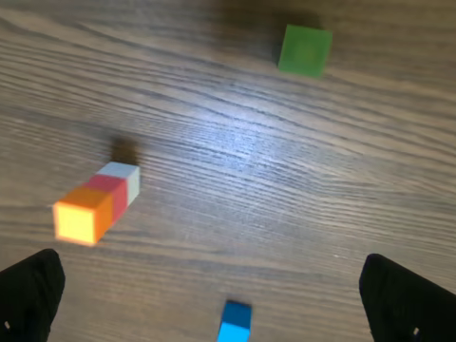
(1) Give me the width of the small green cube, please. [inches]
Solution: 1.1 inches
